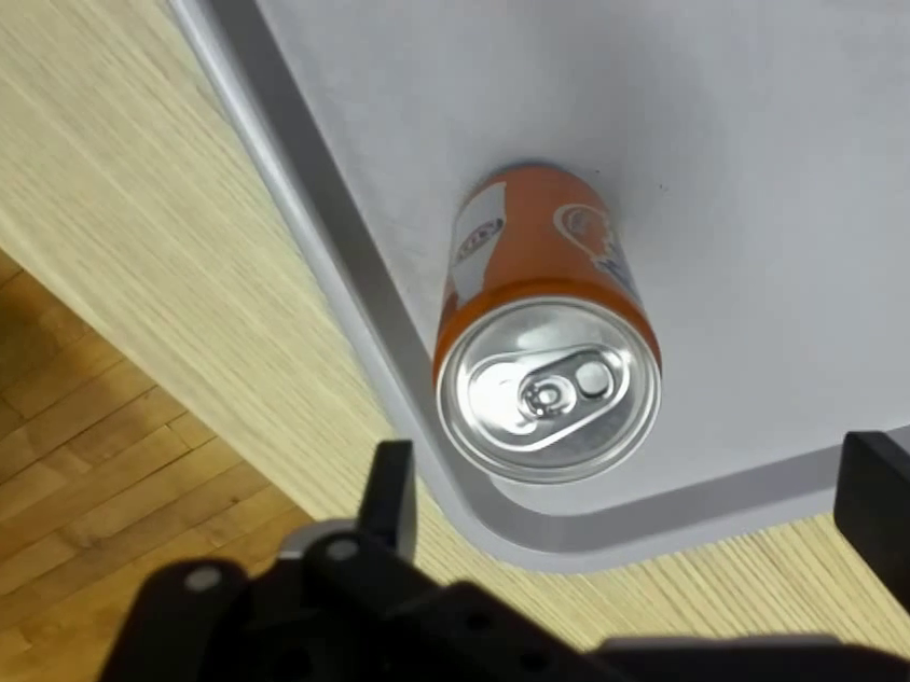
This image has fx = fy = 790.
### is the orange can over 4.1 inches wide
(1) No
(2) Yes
(1)

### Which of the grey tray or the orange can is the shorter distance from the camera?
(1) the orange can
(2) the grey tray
(1)

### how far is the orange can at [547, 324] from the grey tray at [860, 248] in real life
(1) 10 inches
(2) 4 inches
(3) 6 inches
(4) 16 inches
(3)

